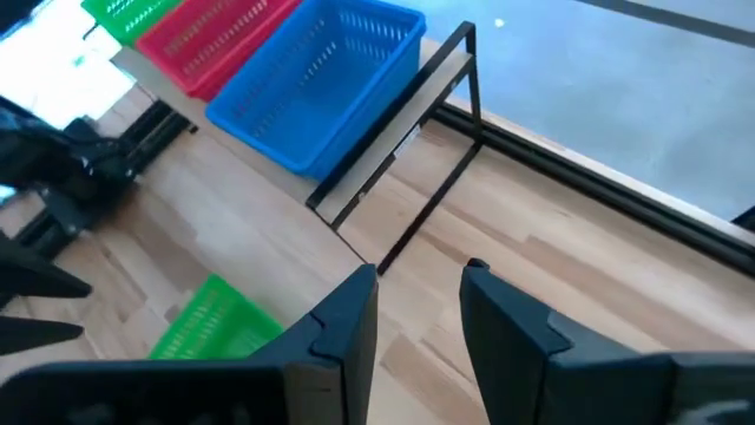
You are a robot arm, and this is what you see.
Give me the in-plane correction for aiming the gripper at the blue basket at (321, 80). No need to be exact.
0.07 m to the left; 0.05 m up
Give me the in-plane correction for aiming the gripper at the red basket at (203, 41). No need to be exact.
0.20 m to the left; 0.08 m up
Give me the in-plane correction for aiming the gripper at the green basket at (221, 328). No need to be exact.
0.20 m to the left; 0.22 m down
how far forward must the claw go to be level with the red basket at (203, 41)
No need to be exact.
~0.33 m
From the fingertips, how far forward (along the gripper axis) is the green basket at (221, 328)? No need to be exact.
~0.27 m
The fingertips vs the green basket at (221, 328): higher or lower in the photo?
higher
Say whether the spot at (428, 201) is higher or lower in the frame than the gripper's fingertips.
higher
